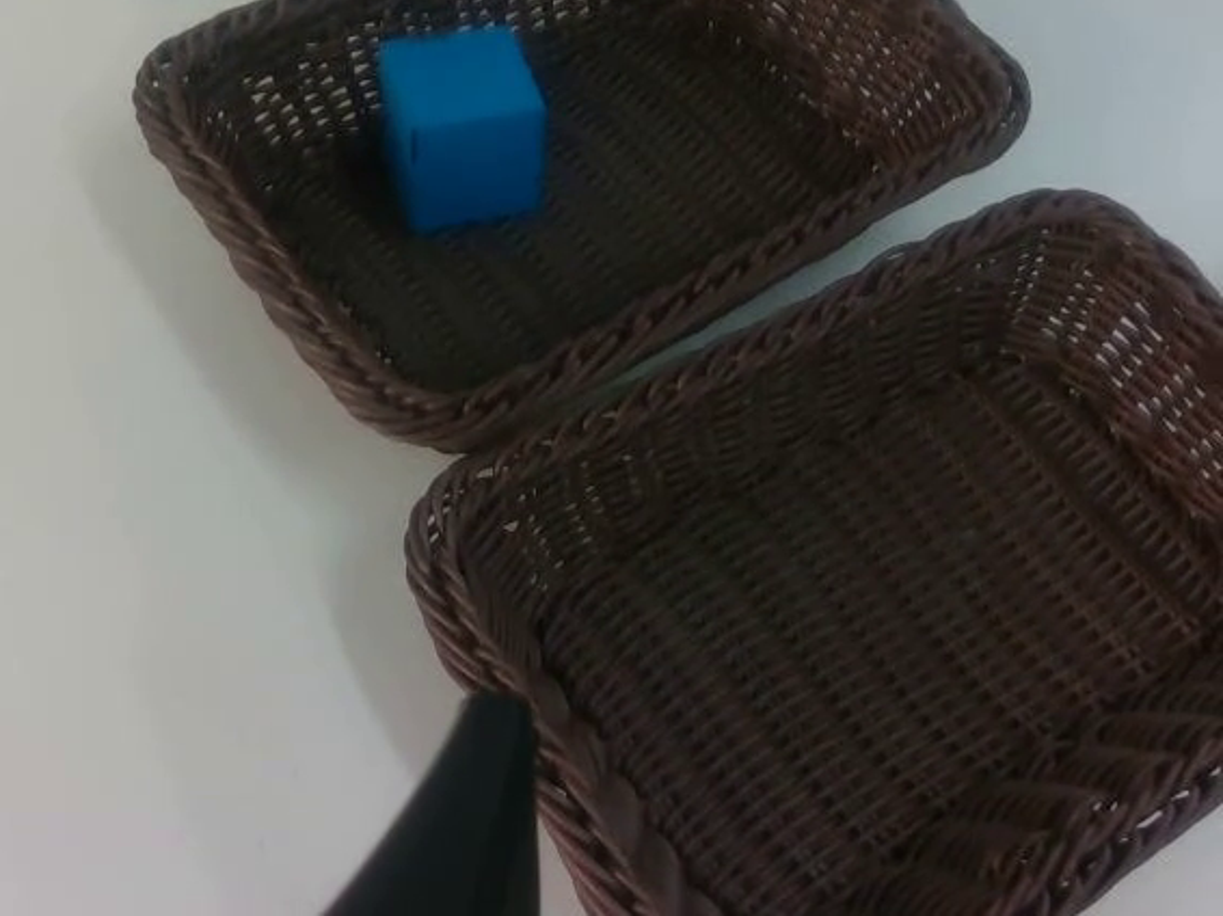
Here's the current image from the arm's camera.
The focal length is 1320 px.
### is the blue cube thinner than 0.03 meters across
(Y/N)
N.

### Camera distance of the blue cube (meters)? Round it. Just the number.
0.46

